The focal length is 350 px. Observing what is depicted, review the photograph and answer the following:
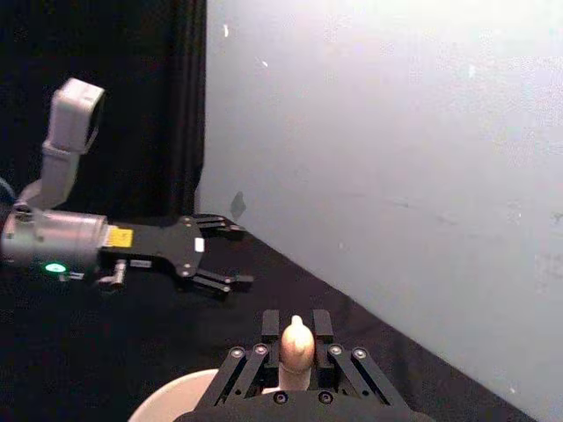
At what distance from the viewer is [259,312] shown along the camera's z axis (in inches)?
19.73

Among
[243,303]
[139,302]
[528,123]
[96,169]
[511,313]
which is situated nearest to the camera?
[528,123]

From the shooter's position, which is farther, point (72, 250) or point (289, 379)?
point (72, 250)

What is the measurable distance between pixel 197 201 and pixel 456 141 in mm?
744

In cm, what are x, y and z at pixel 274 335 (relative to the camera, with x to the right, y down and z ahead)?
(-0.2, 5.2, 14.4)

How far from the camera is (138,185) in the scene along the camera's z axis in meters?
0.929

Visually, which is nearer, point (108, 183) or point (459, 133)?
point (459, 133)

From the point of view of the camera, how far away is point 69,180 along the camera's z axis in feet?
0.910

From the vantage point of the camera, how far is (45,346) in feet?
1.249

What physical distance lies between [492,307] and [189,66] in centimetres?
83.4

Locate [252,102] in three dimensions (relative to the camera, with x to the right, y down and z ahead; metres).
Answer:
(-0.058, -0.237, 0.753)

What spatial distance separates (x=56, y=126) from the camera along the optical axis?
23.8 cm

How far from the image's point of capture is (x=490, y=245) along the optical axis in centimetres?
40.1

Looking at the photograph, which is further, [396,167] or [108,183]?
[108,183]

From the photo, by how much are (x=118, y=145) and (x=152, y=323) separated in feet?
1.925

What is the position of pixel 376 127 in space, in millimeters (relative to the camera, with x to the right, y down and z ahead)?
(143, -124, 511)

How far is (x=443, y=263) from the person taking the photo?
447 mm

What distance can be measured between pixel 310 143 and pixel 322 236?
0.167 meters

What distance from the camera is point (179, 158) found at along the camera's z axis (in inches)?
36.10

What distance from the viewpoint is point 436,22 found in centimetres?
42.9

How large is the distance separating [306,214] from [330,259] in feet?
0.313

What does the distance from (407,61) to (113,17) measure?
695 millimetres

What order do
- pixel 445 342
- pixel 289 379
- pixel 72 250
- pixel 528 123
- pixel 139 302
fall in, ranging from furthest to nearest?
pixel 139 302 > pixel 445 342 > pixel 528 123 > pixel 72 250 > pixel 289 379
